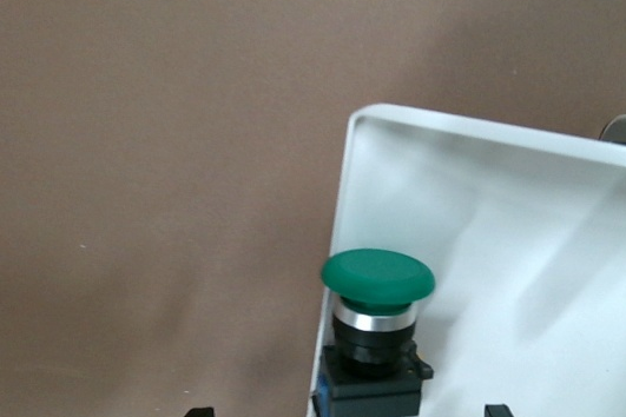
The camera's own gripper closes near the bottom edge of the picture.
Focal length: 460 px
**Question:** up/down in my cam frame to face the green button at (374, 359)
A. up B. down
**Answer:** A

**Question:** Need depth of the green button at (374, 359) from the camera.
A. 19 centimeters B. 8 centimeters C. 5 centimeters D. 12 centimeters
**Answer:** A

